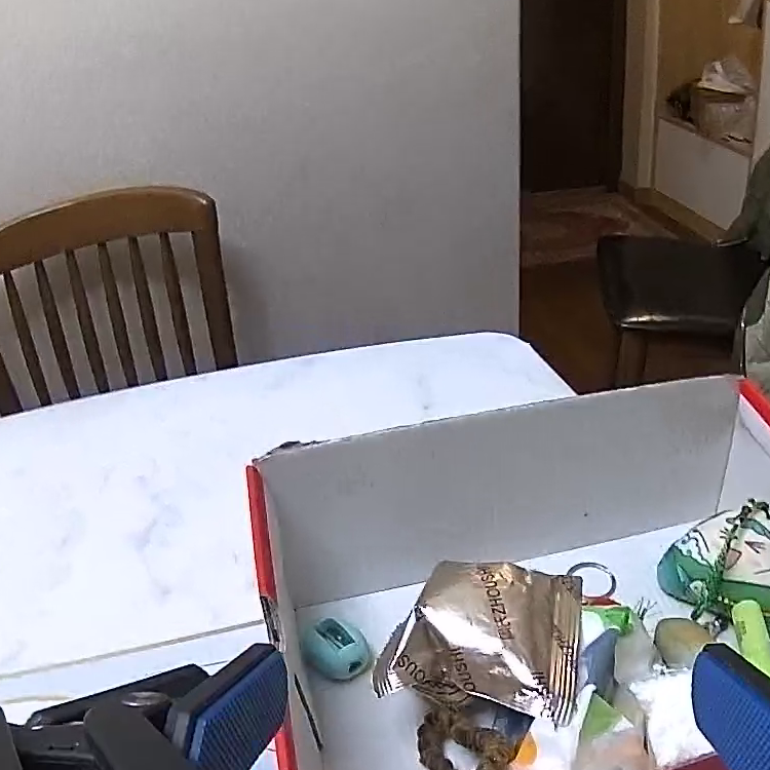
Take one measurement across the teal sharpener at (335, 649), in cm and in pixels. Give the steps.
True size ≈ 3.7 cm
Endpoints: (311, 625), (359, 674)
Size in the image = sqrt((359 - 311)^2 + (674 - 625)^2) = 69 px
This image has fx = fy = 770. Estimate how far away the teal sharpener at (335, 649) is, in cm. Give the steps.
Depth = focal length * true size / size in the image = 770 * 3.7 / 69 = 41.3 cm
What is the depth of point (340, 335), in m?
1.395
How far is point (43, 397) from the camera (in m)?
1.102
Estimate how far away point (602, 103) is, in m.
2.865
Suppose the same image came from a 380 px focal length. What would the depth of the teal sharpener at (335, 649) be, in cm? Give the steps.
Depth = focal length * true size / size in the image = 380 * 3.7 / 69 = 20.4 cm
